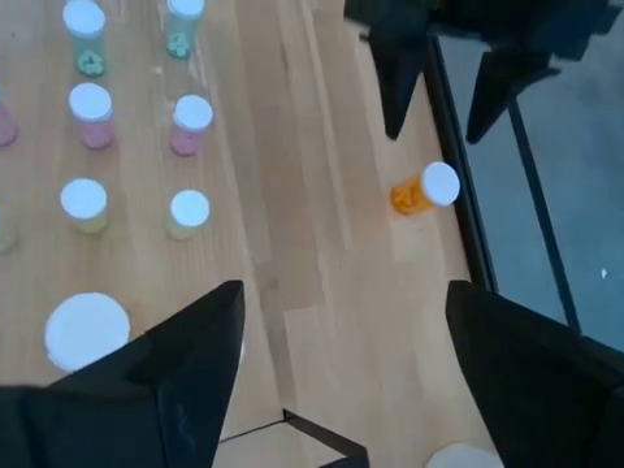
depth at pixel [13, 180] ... 0.30 m
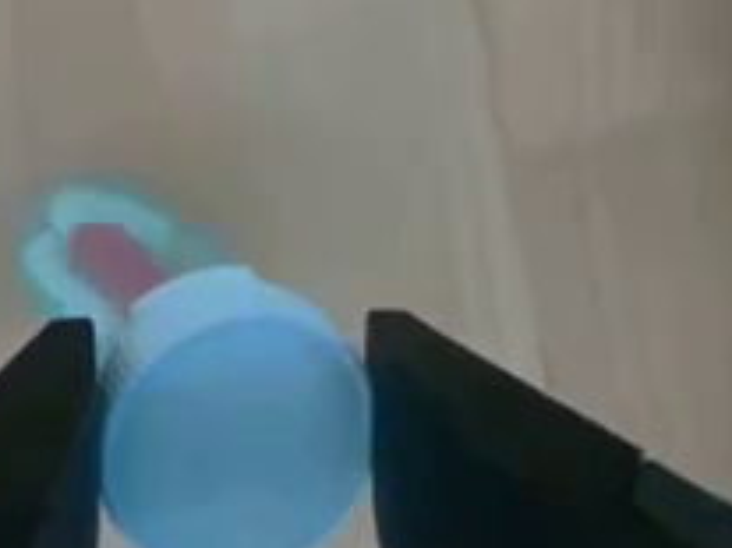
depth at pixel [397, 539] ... 0.10 m
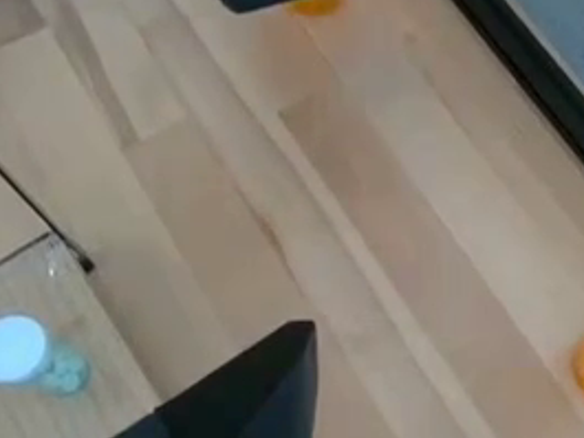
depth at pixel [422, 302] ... 0.41 m
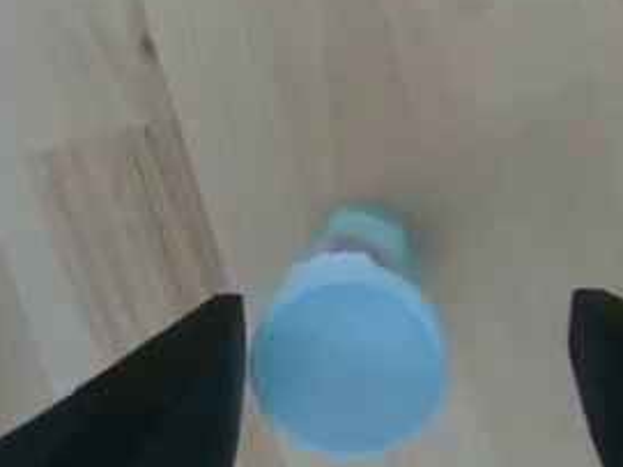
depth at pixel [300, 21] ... 0.15 m
